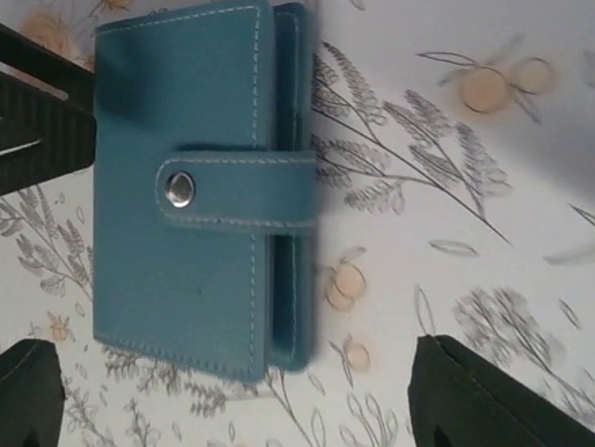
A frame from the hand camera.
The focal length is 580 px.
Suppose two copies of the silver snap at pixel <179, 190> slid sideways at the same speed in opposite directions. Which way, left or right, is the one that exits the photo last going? Right
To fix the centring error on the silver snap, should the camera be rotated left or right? Left
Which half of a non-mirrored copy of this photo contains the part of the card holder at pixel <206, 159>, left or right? Left
